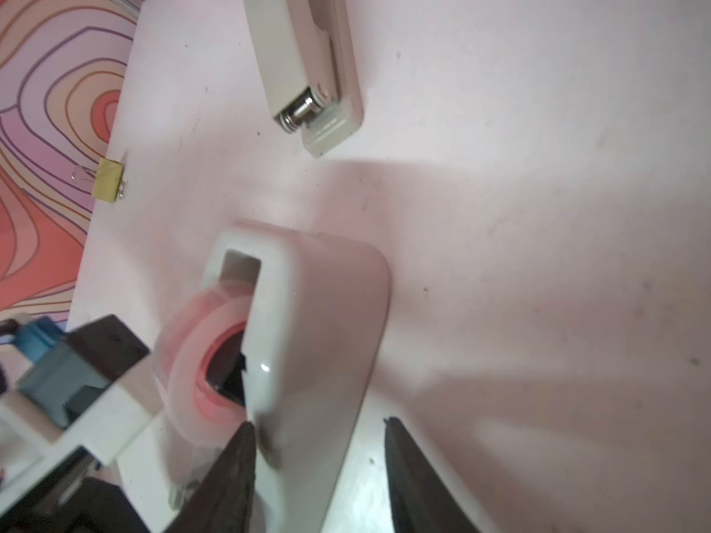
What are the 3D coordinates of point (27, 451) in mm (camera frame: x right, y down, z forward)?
(-132, 70, 107)

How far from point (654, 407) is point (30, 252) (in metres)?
0.71

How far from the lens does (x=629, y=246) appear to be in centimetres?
8.2

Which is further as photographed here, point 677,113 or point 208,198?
point 208,198

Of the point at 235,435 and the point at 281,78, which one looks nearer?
the point at 235,435

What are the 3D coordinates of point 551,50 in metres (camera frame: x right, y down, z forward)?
(0.059, -0.061, 0.097)

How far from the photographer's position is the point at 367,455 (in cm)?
11.7

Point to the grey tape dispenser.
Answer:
(317,323)

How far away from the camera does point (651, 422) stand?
78mm

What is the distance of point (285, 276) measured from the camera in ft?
0.28

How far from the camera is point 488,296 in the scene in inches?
3.92

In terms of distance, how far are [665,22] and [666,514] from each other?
0.11 m

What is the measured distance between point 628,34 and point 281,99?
0.11m

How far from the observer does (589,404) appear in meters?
0.08

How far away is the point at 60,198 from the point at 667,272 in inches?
27.61

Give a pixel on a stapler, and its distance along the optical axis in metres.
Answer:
(308, 78), 0.120 metres

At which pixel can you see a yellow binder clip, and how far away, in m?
[111,179], 0.367 m

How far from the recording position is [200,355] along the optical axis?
0.09m

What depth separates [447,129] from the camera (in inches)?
4.43

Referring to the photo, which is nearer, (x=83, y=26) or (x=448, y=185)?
(x=448, y=185)
